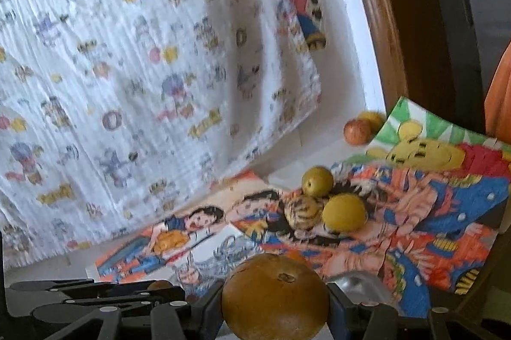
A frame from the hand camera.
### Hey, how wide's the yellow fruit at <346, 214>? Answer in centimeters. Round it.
6

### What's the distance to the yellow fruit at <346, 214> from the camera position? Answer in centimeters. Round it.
43

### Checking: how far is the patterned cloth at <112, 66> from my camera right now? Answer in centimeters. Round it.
45

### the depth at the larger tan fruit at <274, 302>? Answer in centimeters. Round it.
12

